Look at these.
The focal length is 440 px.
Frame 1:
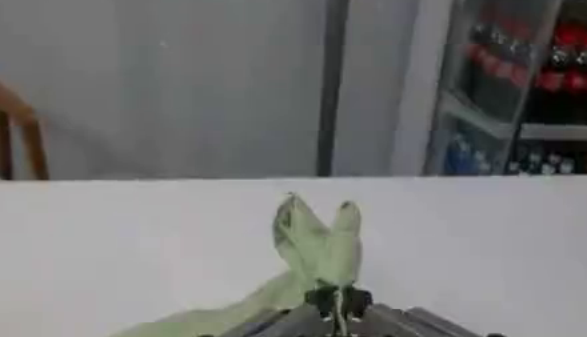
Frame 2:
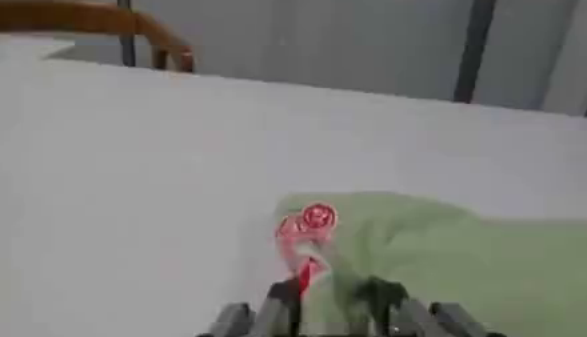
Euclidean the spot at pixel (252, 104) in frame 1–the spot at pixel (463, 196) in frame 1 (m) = 1.14
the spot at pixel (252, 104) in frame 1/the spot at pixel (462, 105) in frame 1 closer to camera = spot at pixel (462, 105) in frame 1
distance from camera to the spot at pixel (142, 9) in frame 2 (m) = 1.57
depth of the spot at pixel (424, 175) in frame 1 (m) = 1.52
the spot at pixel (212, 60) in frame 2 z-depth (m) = 1.64
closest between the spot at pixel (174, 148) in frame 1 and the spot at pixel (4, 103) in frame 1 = spot at pixel (4, 103) in frame 1
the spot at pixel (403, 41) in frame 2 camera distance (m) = 1.56
